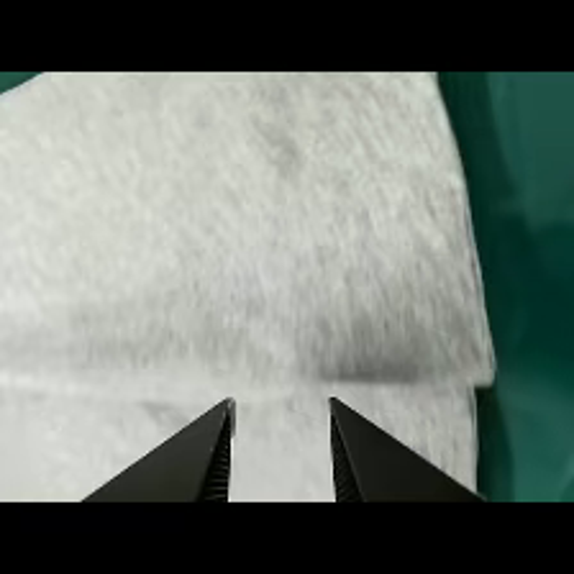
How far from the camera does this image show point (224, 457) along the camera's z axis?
0.494 ft

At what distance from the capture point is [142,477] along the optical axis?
117 mm

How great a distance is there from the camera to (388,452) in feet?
0.411

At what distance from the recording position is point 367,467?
122 mm

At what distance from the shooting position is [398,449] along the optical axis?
4.99 inches

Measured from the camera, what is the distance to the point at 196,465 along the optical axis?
4.91 inches

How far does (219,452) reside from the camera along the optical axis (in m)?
0.142
